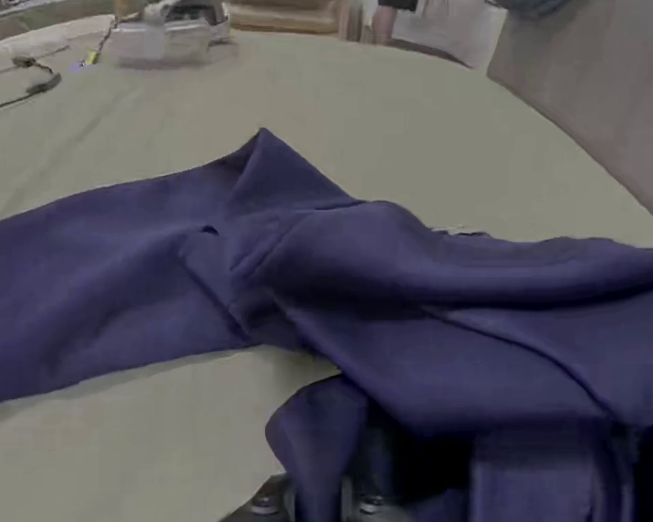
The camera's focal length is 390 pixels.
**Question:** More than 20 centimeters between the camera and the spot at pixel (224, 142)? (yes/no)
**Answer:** yes

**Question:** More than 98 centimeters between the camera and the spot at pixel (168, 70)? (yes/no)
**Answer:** no

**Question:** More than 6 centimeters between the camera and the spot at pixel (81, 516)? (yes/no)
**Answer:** yes

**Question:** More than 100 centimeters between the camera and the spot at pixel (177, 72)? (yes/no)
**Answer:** no

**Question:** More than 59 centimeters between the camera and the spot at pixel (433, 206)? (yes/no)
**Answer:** no

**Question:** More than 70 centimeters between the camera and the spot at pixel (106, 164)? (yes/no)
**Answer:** no

